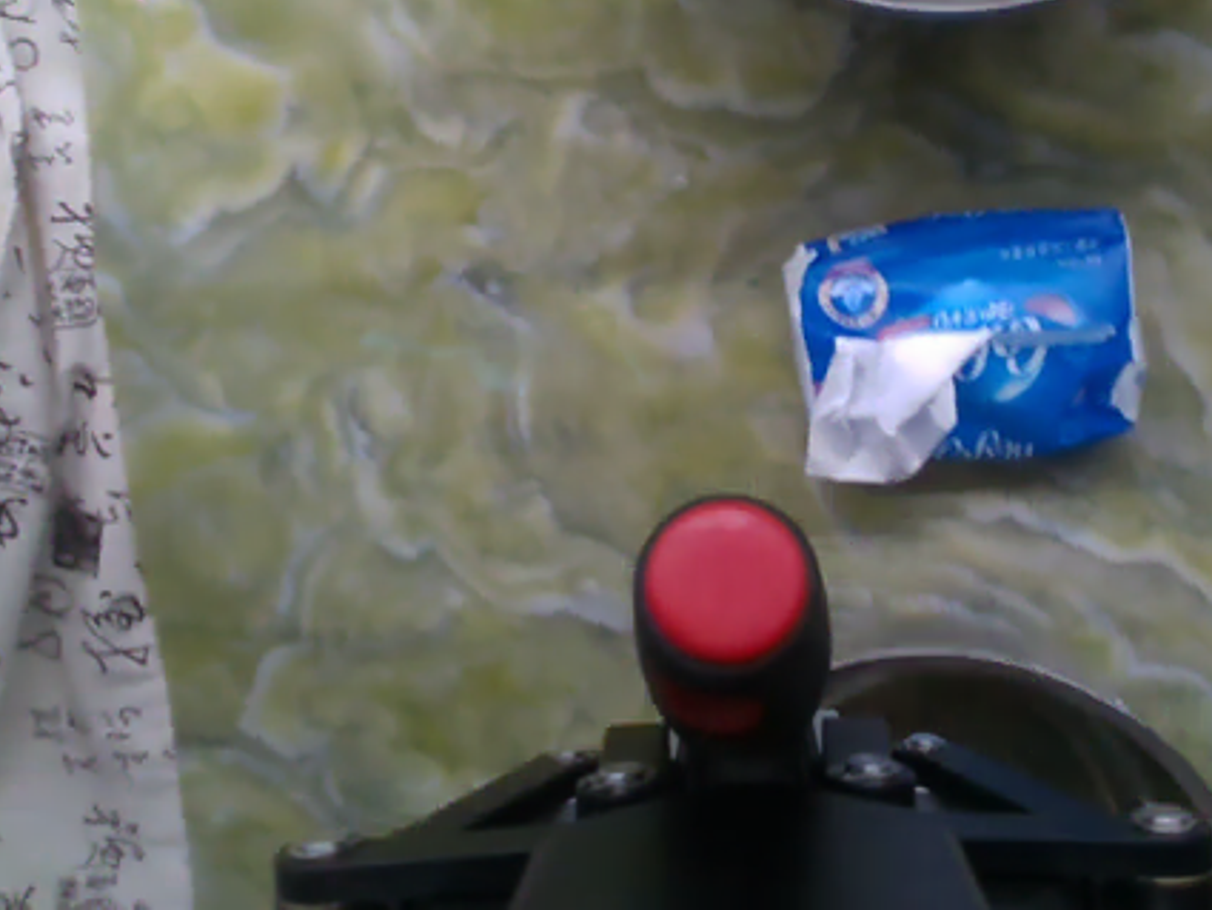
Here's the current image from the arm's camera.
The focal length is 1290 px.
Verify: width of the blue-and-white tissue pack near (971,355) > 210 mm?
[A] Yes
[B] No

[B] No

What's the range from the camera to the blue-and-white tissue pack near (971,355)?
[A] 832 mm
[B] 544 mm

[B] 544 mm

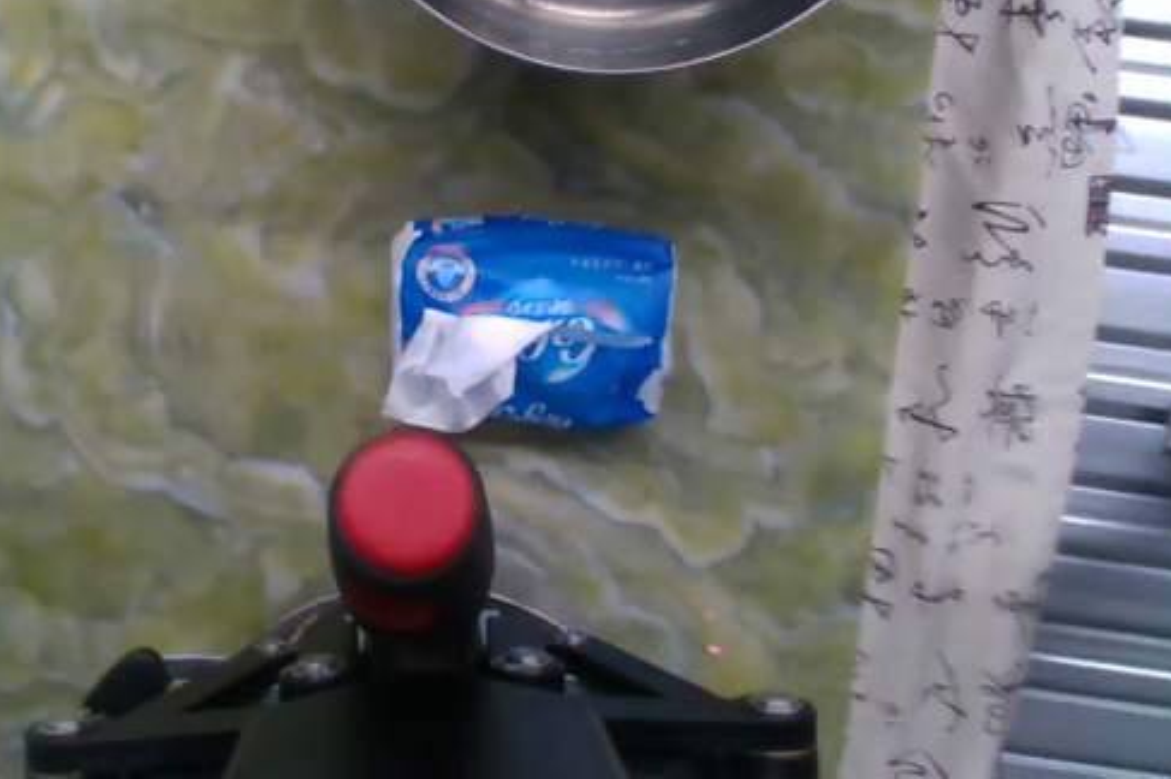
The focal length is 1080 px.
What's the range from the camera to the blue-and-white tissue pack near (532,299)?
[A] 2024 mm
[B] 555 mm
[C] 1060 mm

[B] 555 mm

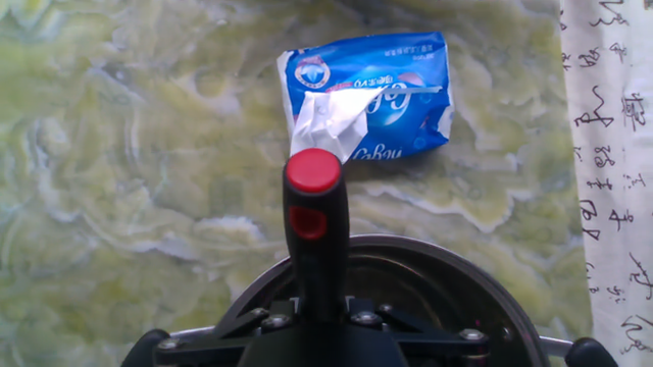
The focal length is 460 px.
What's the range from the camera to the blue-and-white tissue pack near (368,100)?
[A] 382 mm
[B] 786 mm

[A] 382 mm

